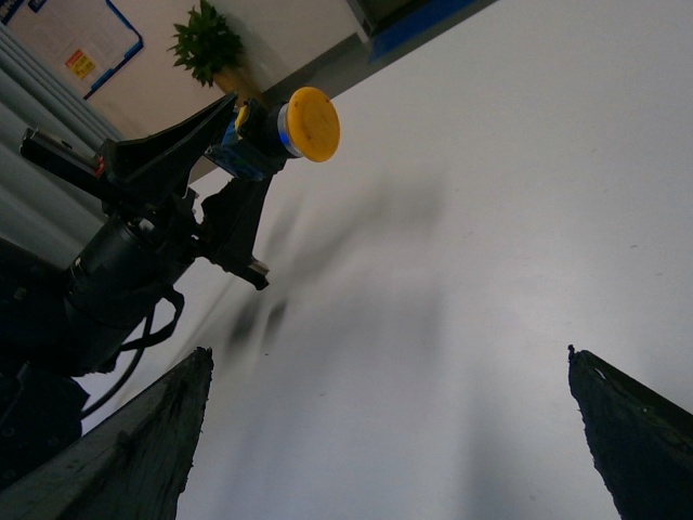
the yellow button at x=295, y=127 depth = 21 cm
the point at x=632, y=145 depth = 23 cm
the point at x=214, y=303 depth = 40 cm
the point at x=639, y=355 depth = 17 cm
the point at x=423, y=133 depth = 38 cm
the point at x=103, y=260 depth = 25 cm
